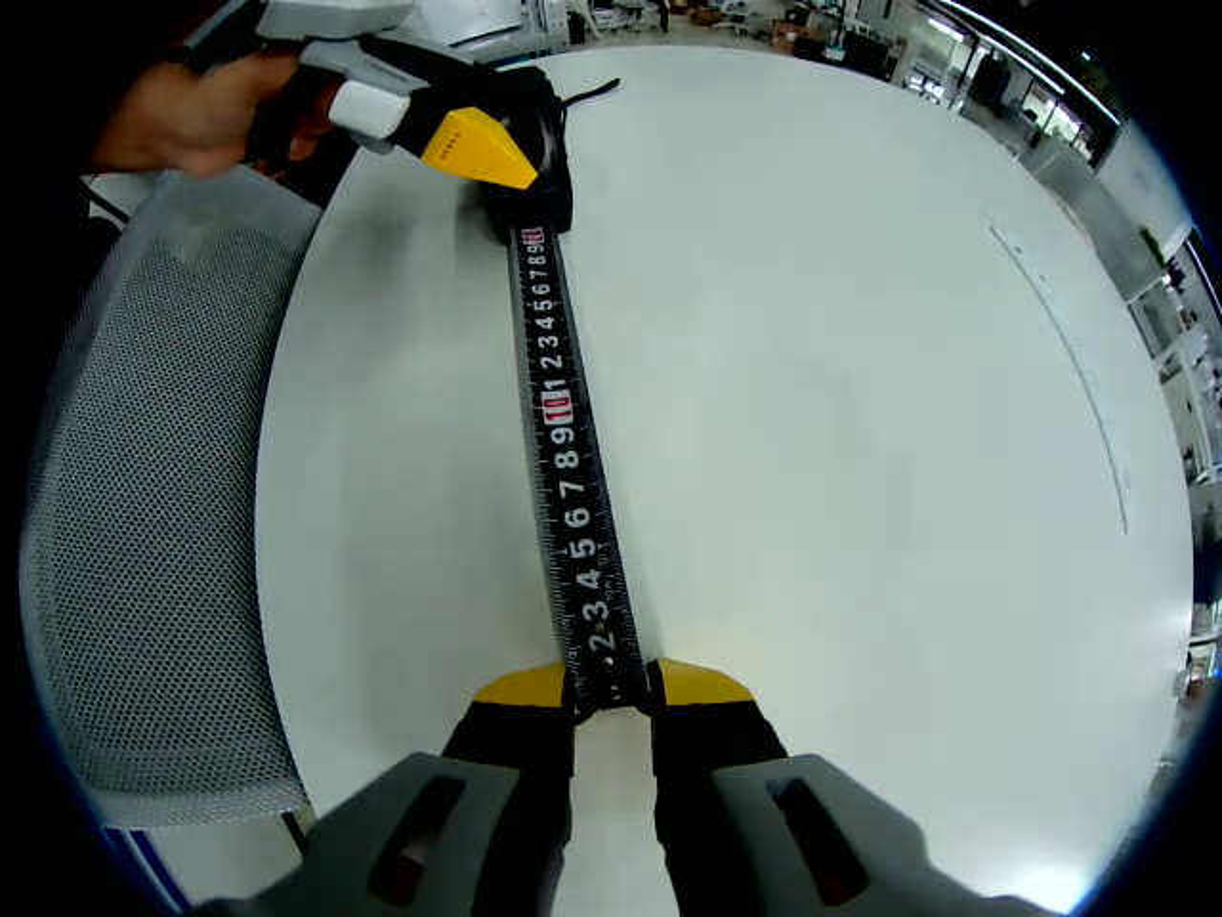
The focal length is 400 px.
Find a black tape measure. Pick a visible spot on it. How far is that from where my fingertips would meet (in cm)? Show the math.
Where the fingertips would meet: at (629, 657), depth ~ 12.5 cm
Black tape measure: at (583, 564), depth ~ 12.3 cm
Forward = object depth - fingertip depth = 12.3 - 12.5 = -0.2 cm
Right of the fingertips ~ -1.5 cm
Down from the fingertips ~ -3.3 cm
Distance = sqrt(forward**2 + right**2 + down**2) = sqrt((-0.2)**2 + (-1.5)**2 + (-3.3)**2) = 3.6 cm
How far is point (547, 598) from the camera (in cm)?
13.3
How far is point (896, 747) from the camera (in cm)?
10.7
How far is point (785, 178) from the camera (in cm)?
19.6
